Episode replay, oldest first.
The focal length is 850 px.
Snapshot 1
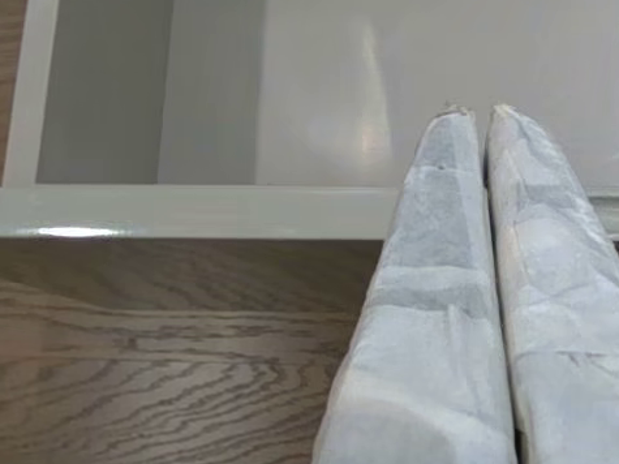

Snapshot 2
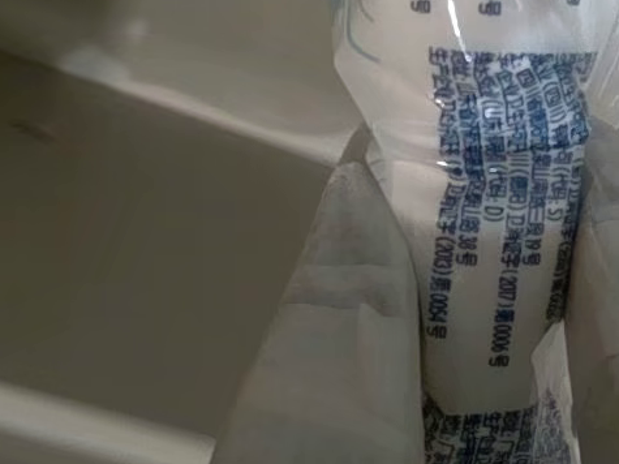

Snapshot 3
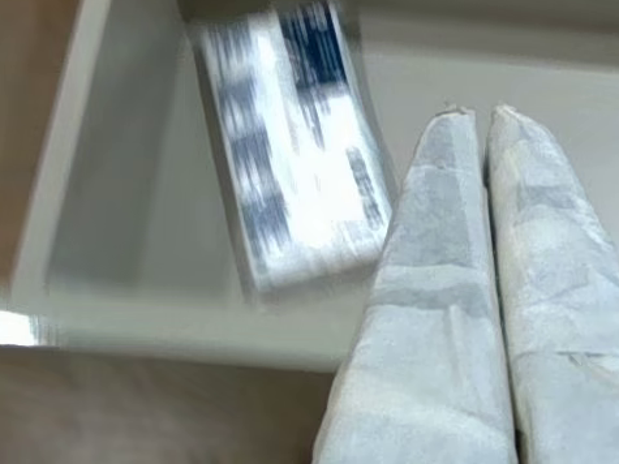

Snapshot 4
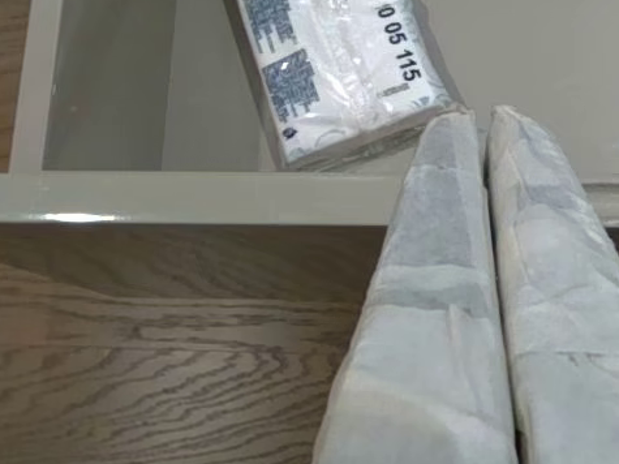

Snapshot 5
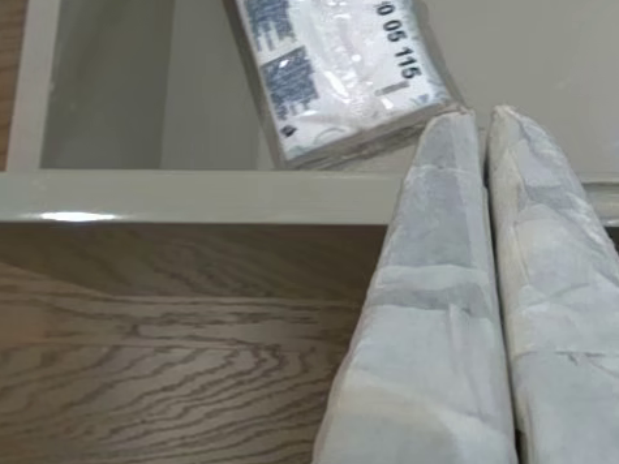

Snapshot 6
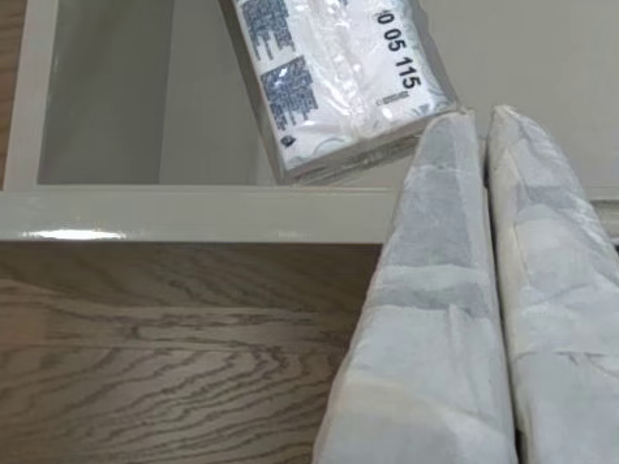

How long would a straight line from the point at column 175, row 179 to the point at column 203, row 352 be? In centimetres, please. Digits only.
41.6
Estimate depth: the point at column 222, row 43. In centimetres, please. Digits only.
54.5
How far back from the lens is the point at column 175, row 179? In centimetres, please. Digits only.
52.8
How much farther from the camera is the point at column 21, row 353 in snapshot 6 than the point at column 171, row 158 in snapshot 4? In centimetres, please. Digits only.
41.3
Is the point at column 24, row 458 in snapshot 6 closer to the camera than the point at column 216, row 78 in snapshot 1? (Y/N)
N
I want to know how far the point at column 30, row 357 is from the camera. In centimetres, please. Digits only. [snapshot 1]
94.5
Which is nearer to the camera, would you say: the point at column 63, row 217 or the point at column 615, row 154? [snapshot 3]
point at column 63, row 217
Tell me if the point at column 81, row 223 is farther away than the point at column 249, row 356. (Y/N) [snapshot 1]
N
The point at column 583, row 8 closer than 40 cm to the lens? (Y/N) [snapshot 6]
N
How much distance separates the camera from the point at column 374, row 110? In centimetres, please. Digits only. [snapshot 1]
52.2
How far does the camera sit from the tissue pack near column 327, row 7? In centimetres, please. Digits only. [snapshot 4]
50.2
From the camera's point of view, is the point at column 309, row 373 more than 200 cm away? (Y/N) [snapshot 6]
N
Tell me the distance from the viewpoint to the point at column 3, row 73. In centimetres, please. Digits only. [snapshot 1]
101.8
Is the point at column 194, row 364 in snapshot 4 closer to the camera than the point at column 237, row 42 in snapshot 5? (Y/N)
N
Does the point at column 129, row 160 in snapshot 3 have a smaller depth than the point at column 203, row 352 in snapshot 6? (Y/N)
Y
